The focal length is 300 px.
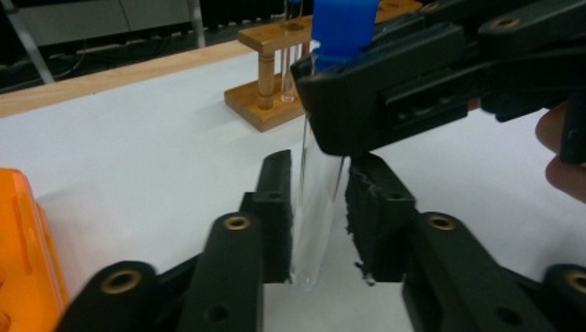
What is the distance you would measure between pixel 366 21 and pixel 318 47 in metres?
0.014

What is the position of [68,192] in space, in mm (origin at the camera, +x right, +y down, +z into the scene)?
(-168, 20, 222)

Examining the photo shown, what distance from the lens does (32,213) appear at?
0.508 ft

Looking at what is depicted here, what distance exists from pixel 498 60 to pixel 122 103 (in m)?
0.338

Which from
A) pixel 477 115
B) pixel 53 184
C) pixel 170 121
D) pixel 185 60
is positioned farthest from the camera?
pixel 185 60

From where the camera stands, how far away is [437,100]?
0.070 metres

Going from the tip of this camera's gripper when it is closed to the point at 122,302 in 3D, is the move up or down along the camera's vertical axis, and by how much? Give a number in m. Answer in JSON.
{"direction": "down", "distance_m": 0.017}

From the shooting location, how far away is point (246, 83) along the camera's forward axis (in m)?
0.329

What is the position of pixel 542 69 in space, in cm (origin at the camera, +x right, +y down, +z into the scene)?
(5.7, -2.2, 6.8)

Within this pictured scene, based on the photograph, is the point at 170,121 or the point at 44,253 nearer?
the point at 44,253

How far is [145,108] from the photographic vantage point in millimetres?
310

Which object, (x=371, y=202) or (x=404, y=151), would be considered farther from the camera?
(x=404, y=151)

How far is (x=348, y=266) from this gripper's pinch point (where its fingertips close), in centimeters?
10.0

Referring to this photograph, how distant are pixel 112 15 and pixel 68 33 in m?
0.205

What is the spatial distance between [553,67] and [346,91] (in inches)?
1.84

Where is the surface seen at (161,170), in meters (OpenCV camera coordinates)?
(-0.108, 0.003, 0.246)

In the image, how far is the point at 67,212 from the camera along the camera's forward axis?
0.688 feet

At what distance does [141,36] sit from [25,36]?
0.760 m

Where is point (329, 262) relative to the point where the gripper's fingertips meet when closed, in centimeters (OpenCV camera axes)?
(1.4, 5.4, 7.9)

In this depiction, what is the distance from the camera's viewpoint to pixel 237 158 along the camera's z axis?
10.28 inches

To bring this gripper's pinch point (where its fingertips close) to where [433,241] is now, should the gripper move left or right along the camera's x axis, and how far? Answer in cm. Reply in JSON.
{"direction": "right", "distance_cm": 2.0}

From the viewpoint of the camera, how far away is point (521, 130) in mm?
320

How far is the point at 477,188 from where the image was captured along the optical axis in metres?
0.250

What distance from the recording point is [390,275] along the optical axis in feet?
0.268

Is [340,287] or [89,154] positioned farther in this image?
[89,154]

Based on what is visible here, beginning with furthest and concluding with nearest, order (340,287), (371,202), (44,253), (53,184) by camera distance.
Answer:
(53,184) → (340,287) → (44,253) → (371,202)

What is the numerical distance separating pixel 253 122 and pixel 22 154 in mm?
196
